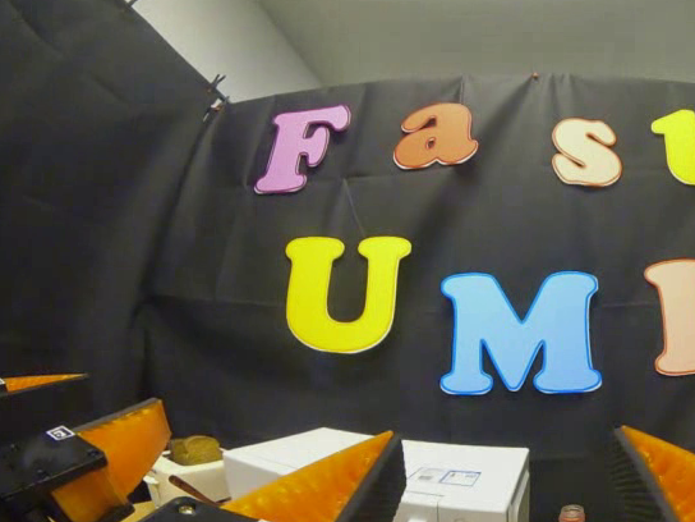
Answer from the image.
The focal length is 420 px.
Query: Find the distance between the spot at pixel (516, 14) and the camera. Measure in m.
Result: Somewhere near 1.854 metres.
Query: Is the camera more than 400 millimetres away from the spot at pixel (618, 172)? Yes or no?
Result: yes
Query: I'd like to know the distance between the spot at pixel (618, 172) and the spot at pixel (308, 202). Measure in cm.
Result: Somewhere around 87.0 centimetres.
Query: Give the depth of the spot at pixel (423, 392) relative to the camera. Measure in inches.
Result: 35.2 inches or so.
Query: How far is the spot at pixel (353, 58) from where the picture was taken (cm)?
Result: That's 257.5 centimetres.
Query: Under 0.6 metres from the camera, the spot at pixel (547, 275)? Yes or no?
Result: no
